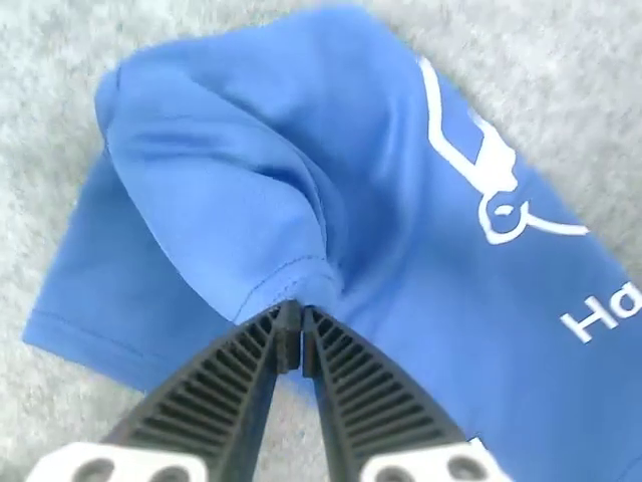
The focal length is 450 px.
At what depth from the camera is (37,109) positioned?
0.726ft

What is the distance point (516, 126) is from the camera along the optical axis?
21.7cm

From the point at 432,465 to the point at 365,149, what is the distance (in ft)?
0.493

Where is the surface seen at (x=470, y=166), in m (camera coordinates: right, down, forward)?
(0.064, -0.034, 0.205)

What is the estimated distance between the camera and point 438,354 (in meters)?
0.212

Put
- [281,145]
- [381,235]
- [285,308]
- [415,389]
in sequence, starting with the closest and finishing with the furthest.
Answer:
[415,389]
[285,308]
[281,145]
[381,235]

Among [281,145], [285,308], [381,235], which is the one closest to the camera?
[285,308]

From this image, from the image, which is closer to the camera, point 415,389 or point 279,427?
point 415,389

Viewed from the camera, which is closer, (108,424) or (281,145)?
(281,145)

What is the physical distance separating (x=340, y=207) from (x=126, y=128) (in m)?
0.091

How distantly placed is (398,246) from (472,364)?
6.7cm

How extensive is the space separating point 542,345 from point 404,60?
0.488ft

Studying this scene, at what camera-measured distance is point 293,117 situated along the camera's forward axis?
191mm

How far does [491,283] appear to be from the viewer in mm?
211

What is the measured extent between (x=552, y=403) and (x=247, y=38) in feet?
0.727

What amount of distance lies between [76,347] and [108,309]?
0.026 m

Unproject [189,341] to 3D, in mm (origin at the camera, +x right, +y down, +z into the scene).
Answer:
(-72, 51, 231)

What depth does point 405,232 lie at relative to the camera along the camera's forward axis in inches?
8.11

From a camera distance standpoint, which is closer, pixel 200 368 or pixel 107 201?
pixel 200 368

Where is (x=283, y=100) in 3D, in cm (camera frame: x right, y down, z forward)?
(-1.9, -5.8, 18.8)

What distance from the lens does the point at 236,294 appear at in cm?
15.4

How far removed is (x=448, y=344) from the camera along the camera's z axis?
0.212 m

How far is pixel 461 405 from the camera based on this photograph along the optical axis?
0.220 metres
